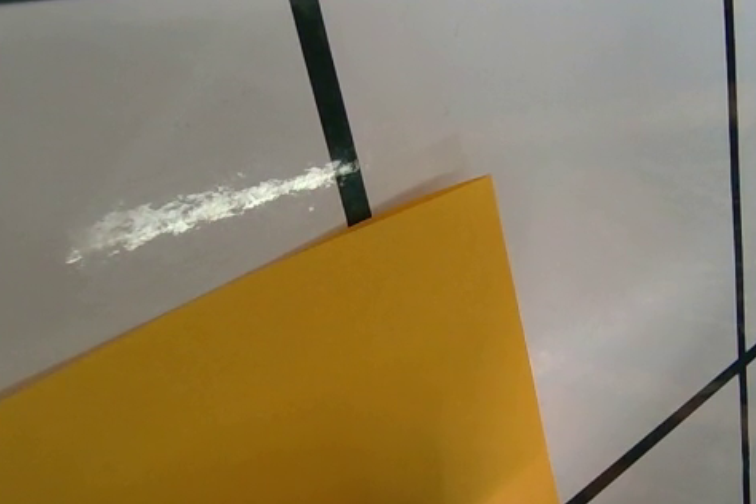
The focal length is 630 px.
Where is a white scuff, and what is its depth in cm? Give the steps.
Position in the image: (200, 211)
Edges: (80, 241), (333, 182)
Apparent size = sqrt((333 - 80)^2 + (241 - 182)^2) = 260 px
Real size ≈ 3.0 cm
Distance = focal length * real size / apparent size = 630 * 3.0 / 260 = 7.3 cm
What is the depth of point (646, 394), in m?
0.135
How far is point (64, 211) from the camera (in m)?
0.063
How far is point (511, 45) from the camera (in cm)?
9.6
